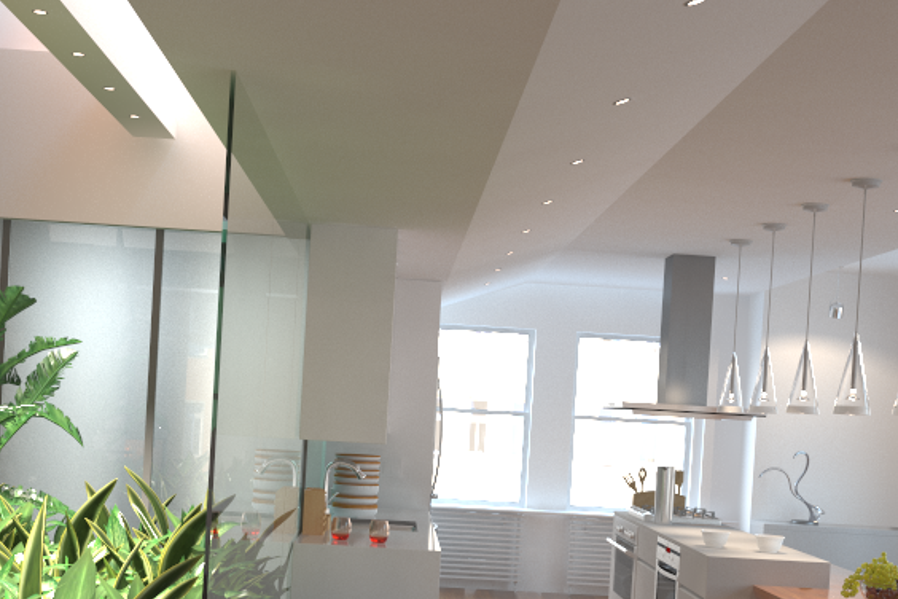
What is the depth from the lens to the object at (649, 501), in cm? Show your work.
Edge pixels: (631, 499), (686, 504)
True size parallel to the image plane ≈ 37.3 cm
Apparent size = √((686 − 631)² + (504 − 499)²) = 55 px
Focal length ≈ 1410 px
Distance = focal length × true size ÷ apparent size = 1410 × 37.3 ÷ 55 = 956.2 cm
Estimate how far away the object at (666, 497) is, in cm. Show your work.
Edge pixels: (668, 465), (666, 523)
True size parallel to the image plane ≈ 36.1 cm
Apparent size = √((668 − 666)² + (523 − 465)²) = 58 px
Distance = focal length × true size ÷ apparent size = 1410 × 36.1 ÷ 58 = 877.6 cm
